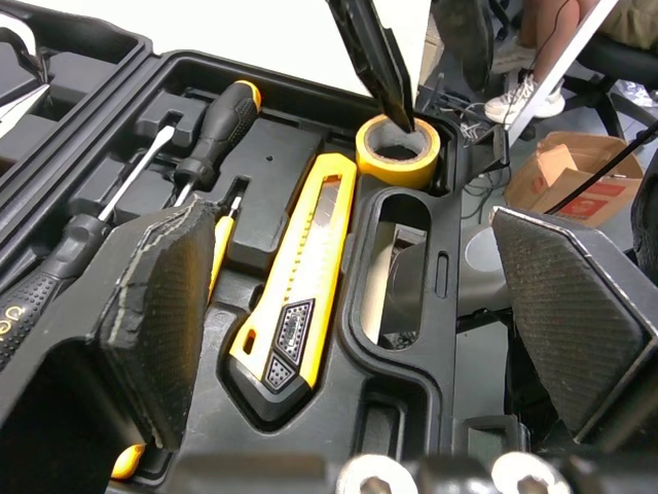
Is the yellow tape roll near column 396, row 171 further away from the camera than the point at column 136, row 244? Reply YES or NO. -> YES
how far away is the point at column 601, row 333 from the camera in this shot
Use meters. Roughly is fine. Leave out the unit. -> 0.06
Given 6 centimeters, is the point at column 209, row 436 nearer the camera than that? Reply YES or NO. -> NO
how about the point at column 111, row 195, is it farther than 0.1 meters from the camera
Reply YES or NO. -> YES
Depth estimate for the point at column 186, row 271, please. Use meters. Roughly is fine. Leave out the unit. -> 0.08
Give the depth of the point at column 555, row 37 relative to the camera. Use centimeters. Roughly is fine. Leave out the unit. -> 109
